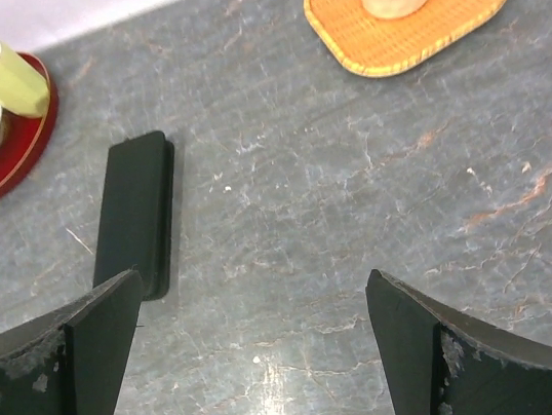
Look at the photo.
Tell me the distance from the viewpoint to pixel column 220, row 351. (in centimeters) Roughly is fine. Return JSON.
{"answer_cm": 42}
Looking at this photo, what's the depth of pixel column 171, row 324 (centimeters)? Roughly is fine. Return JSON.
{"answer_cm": 45}
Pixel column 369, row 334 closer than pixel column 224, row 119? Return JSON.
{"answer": true}
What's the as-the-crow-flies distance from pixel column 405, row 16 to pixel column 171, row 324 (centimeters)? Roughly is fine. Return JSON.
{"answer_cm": 45}
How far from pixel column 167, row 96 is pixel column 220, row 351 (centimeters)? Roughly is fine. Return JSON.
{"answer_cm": 37}
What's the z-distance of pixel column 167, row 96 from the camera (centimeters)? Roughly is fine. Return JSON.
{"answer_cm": 58}
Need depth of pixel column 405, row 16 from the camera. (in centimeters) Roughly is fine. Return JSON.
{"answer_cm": 49}
